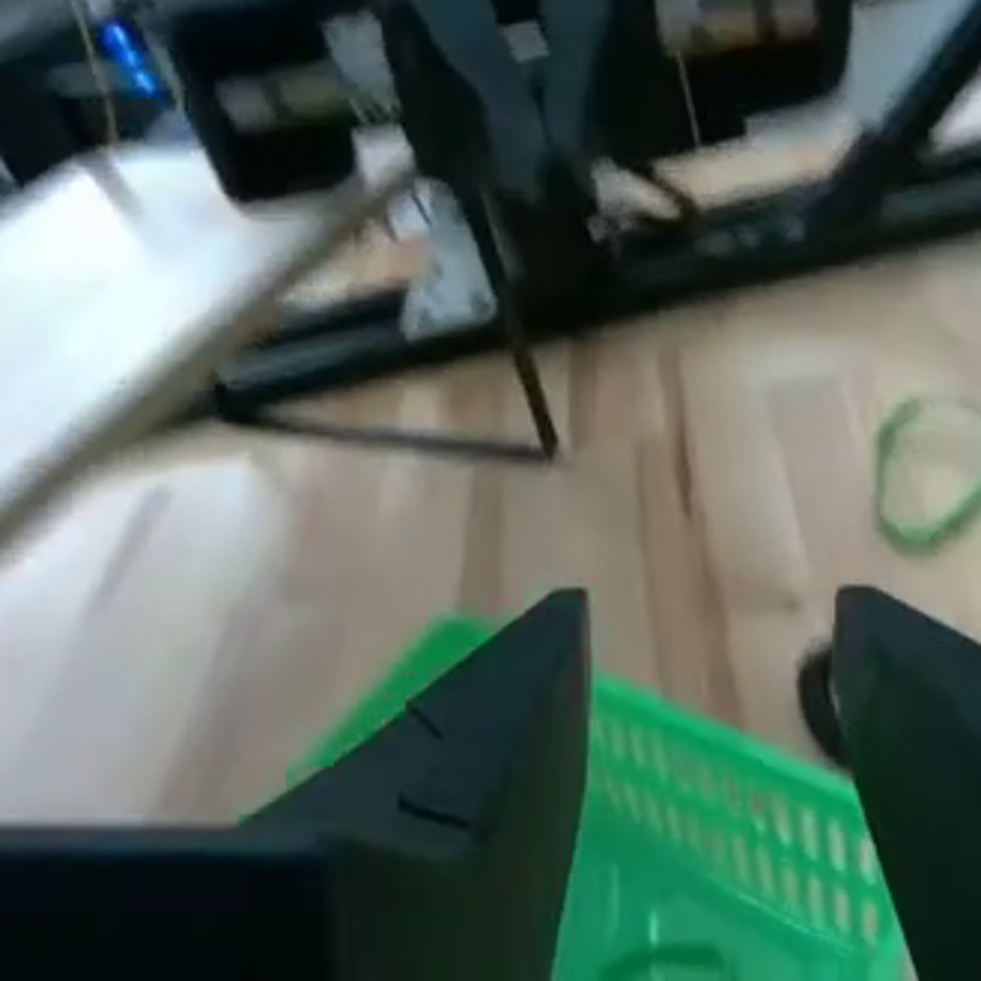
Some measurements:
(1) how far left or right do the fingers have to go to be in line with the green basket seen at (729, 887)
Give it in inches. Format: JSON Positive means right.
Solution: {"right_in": 0.6}
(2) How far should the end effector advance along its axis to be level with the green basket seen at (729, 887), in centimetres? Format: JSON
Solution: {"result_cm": 10.0}
